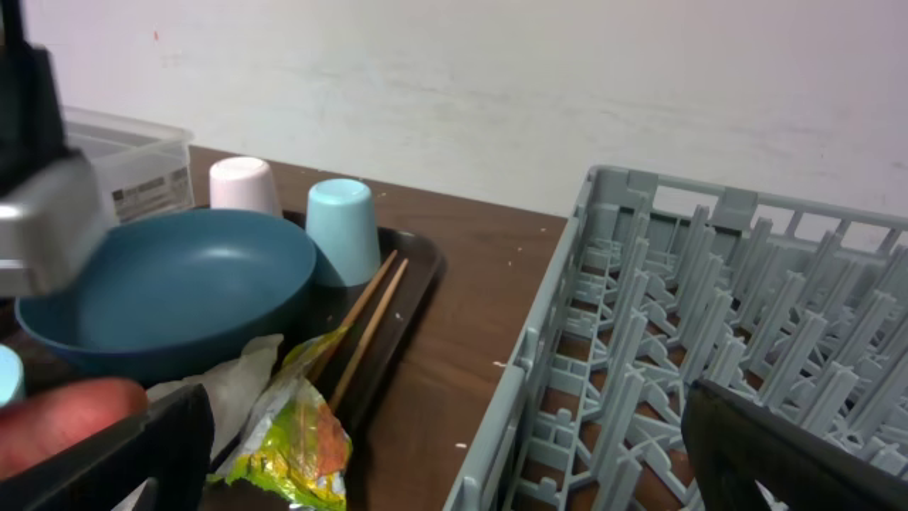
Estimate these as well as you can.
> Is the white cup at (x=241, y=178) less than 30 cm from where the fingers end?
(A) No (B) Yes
(A)
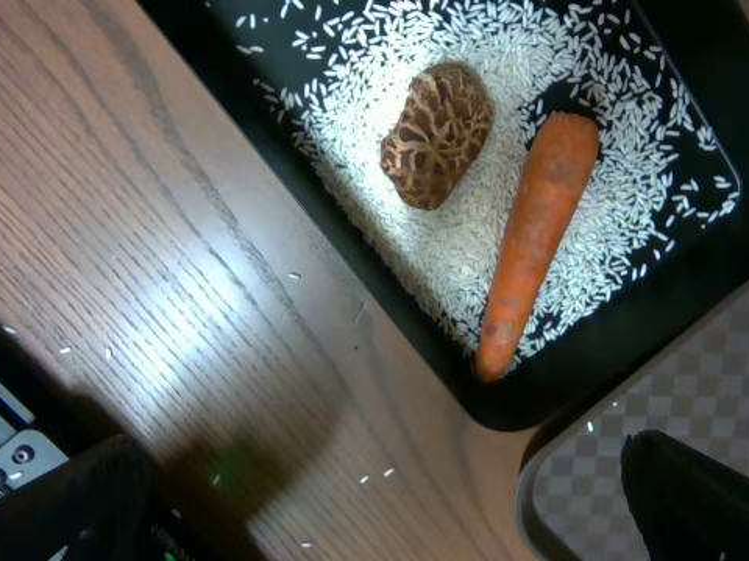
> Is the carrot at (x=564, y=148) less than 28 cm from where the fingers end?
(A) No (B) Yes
(B)
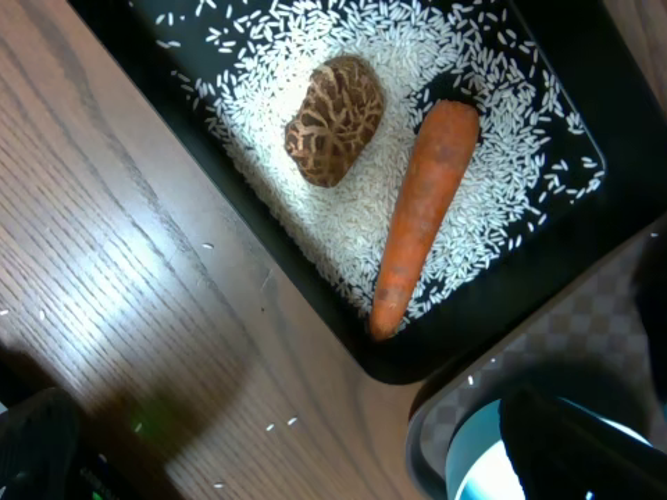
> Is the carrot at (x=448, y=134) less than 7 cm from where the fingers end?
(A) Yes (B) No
(B)
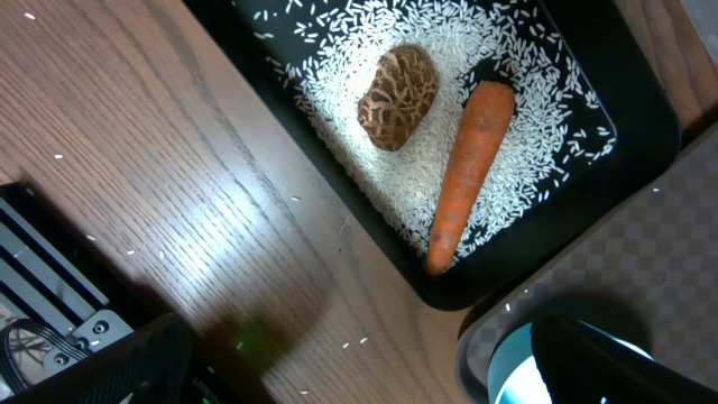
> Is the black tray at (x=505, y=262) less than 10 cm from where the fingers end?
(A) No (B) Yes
(A)
